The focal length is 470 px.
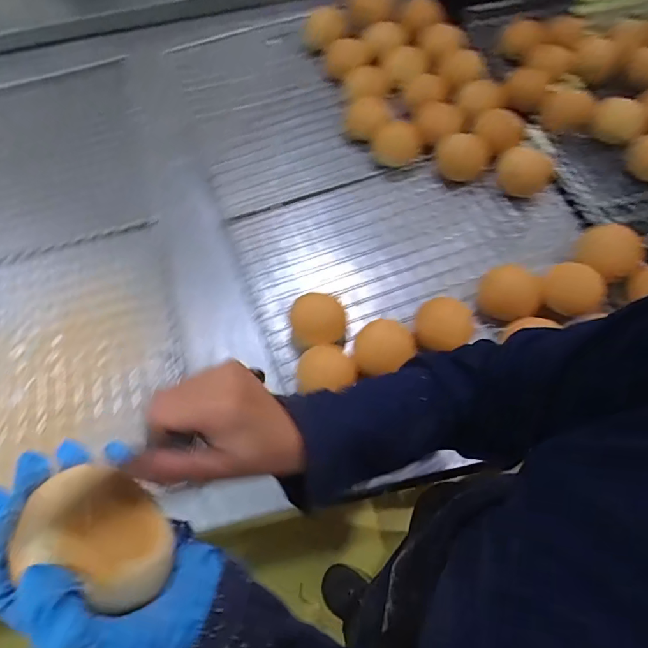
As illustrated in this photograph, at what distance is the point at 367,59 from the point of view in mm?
921

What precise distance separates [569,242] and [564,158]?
0.17 metres

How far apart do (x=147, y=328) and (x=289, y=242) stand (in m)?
0.25

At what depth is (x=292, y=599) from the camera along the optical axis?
47.60 inches

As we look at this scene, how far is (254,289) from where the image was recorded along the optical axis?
2.258 ft

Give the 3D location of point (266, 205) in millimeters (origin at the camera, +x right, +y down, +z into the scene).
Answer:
(-95, -192, 766)

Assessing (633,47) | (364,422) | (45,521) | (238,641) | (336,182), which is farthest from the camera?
(633,47)

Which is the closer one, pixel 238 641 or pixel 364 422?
pixel 238 641

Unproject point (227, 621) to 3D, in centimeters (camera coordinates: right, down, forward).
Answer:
(-4.7, 14.5, 21.9)

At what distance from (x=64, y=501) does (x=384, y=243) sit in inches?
23.54

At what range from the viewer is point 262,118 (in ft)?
2.88

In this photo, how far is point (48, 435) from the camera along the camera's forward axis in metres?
0.58

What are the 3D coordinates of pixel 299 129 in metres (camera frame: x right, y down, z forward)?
(-0.044, -0.343, 0.840)

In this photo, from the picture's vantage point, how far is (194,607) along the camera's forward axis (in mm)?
214

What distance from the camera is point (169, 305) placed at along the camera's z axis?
67.7cm

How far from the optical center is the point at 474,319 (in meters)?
0.64

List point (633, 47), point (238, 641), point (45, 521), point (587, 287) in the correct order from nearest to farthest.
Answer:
point (45, 521) → point (238, 641) → point (587, 287) → point (633, 47)

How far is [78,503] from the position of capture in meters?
0.20

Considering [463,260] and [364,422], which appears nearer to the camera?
[364,422]

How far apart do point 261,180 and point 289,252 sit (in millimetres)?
162

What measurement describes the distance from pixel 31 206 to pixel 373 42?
687 mm

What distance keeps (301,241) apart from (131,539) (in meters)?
0.58
